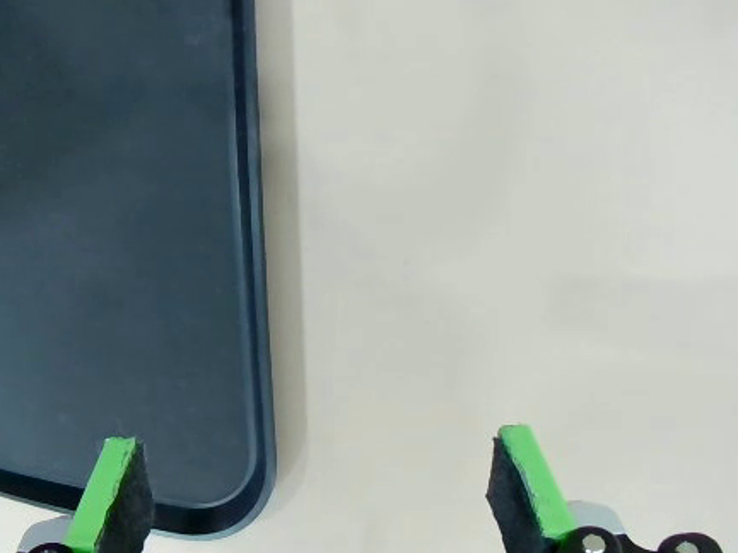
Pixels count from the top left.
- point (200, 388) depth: 298 mm
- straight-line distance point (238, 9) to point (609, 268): 197 mm
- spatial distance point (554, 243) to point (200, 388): 183 mm
